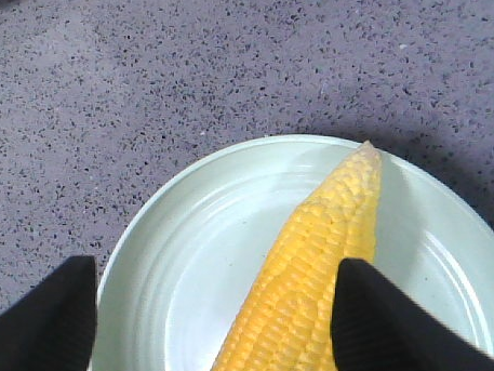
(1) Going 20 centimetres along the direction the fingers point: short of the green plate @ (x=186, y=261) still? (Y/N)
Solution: N
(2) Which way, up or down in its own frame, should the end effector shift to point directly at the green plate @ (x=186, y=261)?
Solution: down
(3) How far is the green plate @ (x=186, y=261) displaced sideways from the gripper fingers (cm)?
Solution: left by 1.5 centimetres
